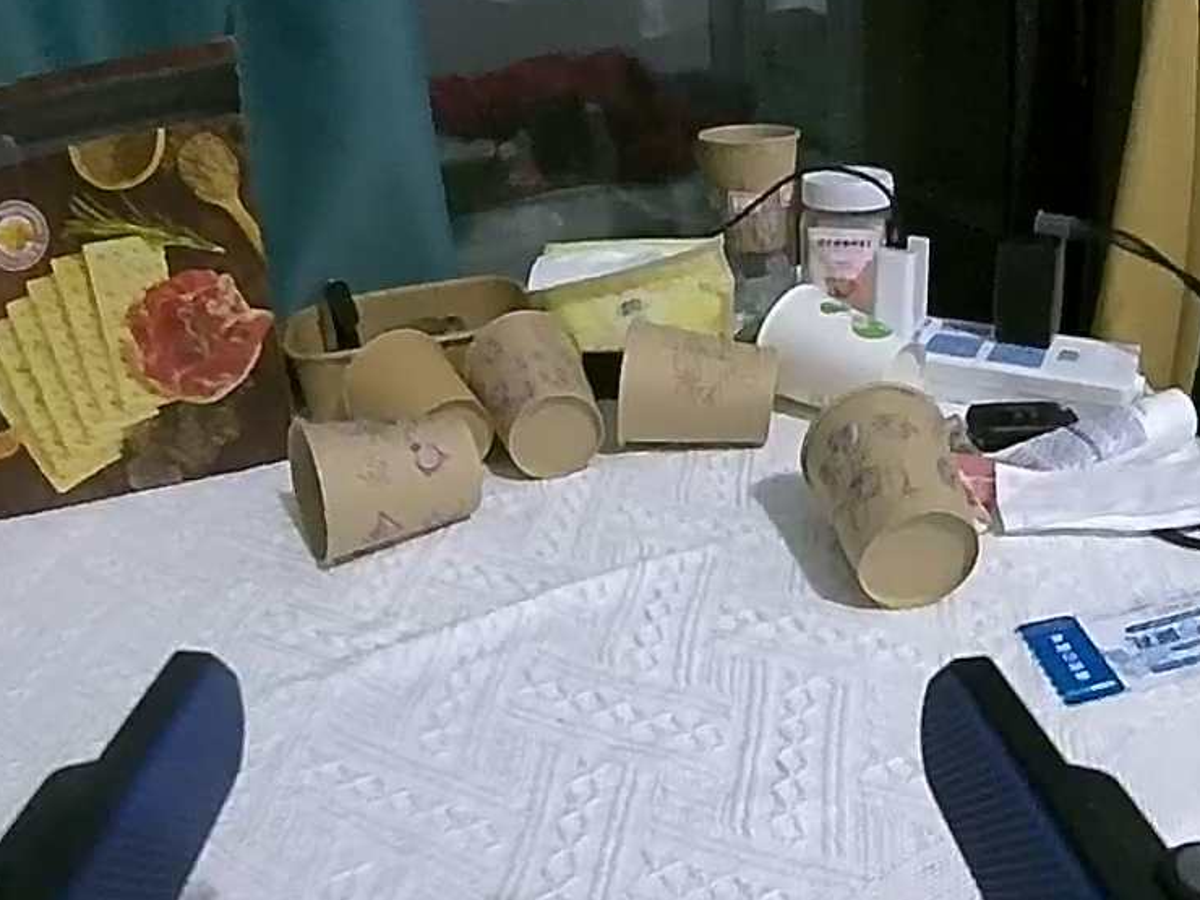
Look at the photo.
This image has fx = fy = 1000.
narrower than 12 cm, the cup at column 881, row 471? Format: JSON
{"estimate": true}
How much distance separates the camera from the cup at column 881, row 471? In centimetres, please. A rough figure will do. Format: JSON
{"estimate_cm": 41}
